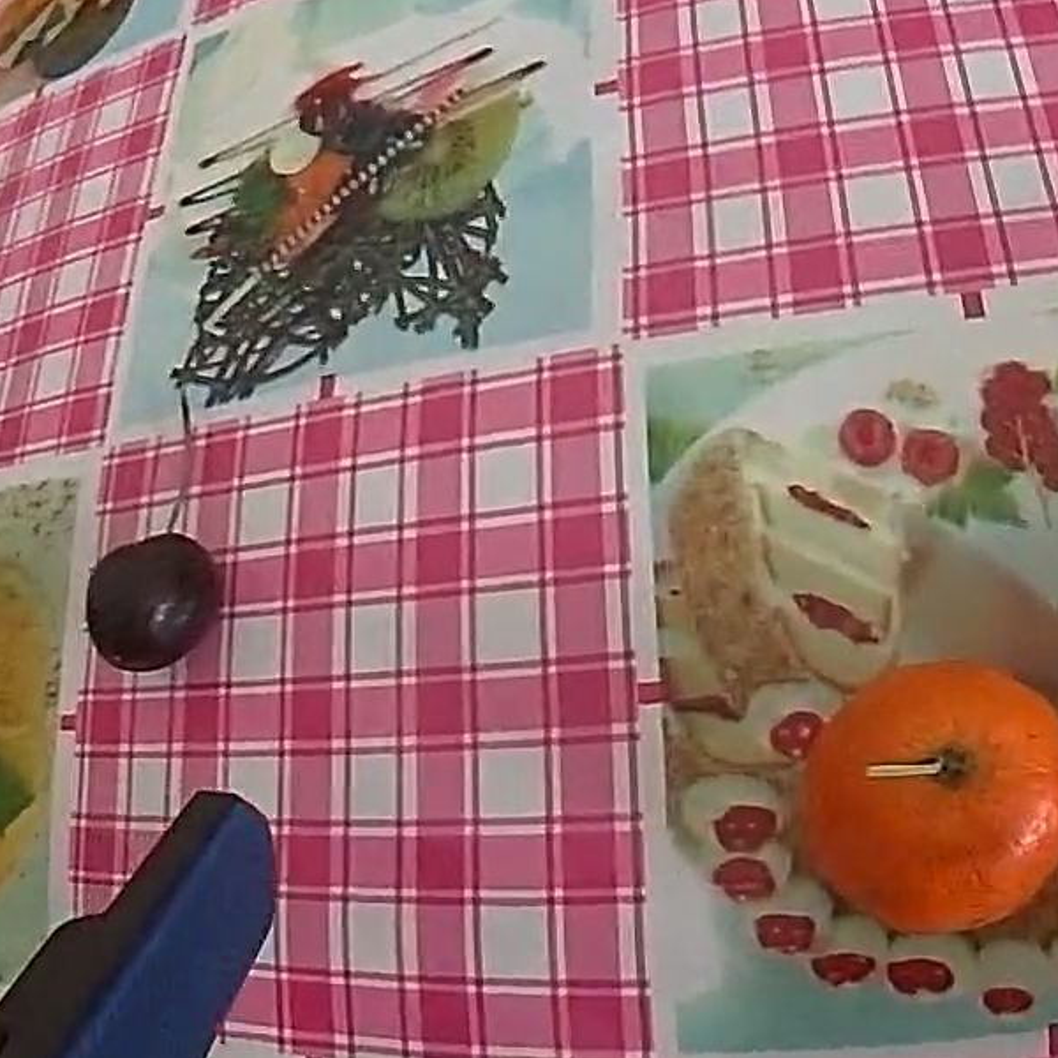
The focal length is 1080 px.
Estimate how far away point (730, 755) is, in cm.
16.4
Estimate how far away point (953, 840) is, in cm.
12.6
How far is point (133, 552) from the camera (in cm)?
18.4
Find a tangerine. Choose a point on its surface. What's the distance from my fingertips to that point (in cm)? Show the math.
Where the fingertips would meet: at (701, 801), depth ≈ 12.9 cm
Tangerine: at (946, 799), depth ≈ 12.7 cm
Ahead = object depth − fingertip depth = 12.7 − 12.9 = -0.2 cm
Right of the fingertips ≈ 3.0 cm
Down from the fingertips ≈ 0.0 cm
Total distance = √(ahead² + right² + down²) = √((-0.2)² + 3.0² + 0.0²) = 3.0 cm
